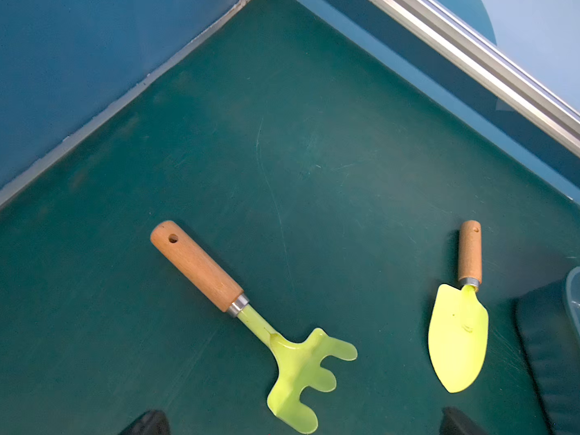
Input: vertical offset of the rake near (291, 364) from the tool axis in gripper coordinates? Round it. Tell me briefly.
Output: The gripper should go 9 cm down.
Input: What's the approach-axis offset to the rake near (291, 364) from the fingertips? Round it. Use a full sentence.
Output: Along the gripper's pointing direction, the rake near (291, 364) lies ahead of the fingertips by 10 cm.
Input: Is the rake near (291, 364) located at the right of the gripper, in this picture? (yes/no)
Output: no
